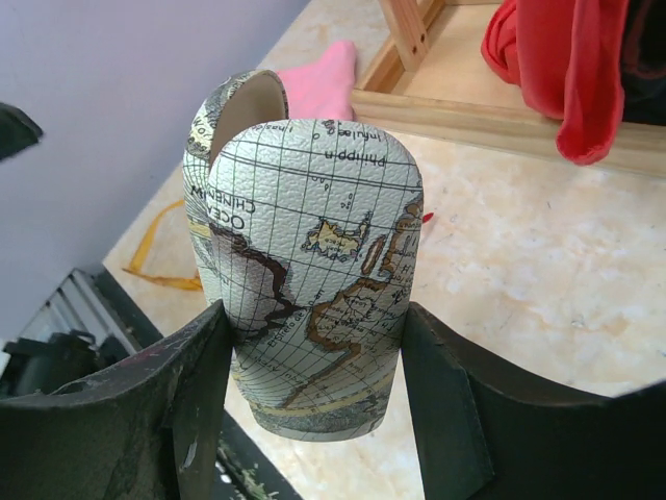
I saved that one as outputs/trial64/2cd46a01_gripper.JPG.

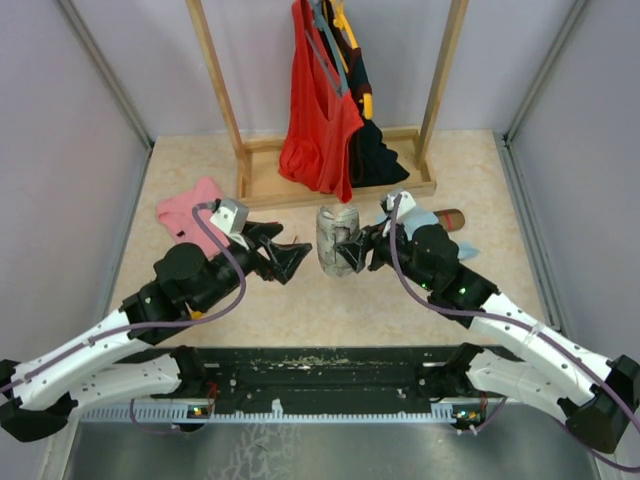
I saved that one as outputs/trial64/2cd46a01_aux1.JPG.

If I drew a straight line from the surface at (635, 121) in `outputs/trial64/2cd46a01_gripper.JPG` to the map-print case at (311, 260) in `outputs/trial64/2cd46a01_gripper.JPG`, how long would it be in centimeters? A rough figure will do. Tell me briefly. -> About 36 cm.
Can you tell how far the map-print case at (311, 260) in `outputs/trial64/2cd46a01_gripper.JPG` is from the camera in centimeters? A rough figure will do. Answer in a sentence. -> I'd say 11 cm.
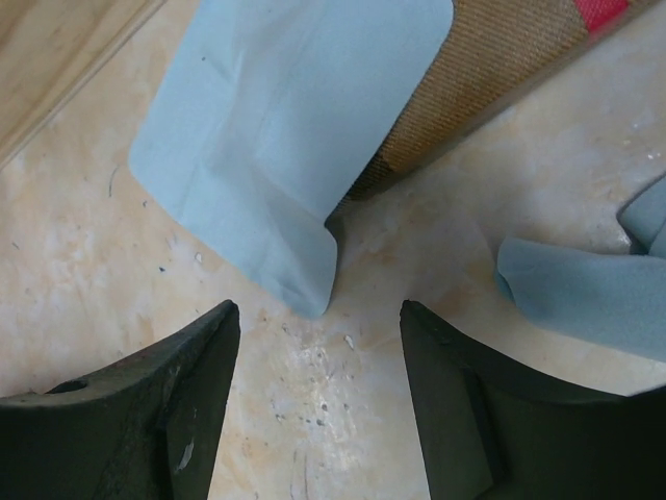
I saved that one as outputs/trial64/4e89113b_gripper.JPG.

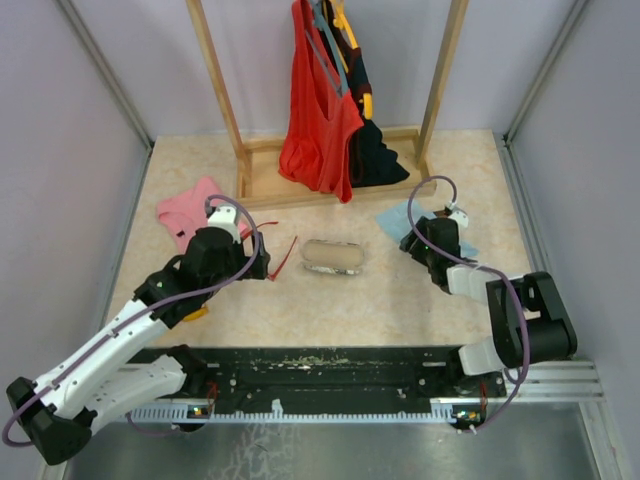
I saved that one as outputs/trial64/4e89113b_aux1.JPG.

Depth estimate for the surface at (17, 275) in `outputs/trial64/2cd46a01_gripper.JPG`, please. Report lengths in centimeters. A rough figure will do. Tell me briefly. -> 66 cm, roughly.
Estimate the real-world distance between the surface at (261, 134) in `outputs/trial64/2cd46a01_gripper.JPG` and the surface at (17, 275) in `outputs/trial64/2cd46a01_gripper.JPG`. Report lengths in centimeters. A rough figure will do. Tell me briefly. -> About 76 cm.
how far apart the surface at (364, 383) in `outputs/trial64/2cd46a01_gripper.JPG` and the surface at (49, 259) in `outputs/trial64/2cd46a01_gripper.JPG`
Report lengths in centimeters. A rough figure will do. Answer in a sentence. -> It comes to 74 cm.
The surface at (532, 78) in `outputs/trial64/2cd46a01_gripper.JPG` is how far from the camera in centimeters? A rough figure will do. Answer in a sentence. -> The camera is 28 cm from the surface at (532, 78) in `outputs/trial64/2cd46a01_gripper.JPG`.
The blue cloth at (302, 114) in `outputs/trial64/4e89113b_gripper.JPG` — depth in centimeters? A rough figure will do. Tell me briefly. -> 13 cm from the camera.
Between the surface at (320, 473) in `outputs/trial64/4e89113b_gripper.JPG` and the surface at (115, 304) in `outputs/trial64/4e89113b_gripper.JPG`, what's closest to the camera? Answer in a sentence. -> The surface at (320, 473) in `outputs/trial64/4e89113b_gripper.JPG` is closest.
